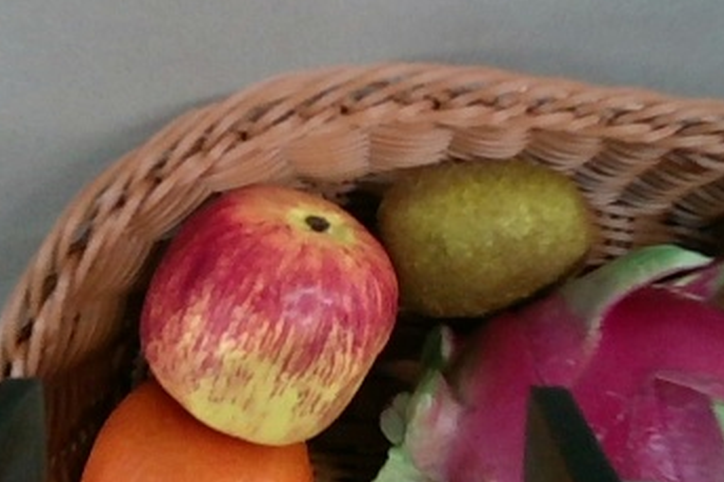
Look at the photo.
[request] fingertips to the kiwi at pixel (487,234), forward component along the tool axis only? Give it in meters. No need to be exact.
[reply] approximately 0.08 meters
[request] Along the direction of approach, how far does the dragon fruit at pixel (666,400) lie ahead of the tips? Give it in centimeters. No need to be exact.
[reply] approximately 5 centimeters
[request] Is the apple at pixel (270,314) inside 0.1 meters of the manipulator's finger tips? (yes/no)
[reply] yes
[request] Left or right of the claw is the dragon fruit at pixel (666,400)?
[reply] right
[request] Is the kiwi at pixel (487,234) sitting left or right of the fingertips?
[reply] right
